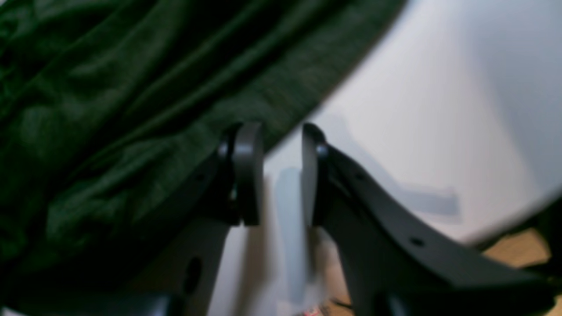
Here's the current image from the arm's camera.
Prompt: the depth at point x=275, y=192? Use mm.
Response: 141 millimetres

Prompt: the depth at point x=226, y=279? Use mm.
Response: 145 millimetres

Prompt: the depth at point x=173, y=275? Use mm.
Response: 58 millimetres

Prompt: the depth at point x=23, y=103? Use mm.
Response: 171 millimetres

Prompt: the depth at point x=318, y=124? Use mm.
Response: 135 millimetres

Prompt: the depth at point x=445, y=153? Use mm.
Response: 116 millimetres

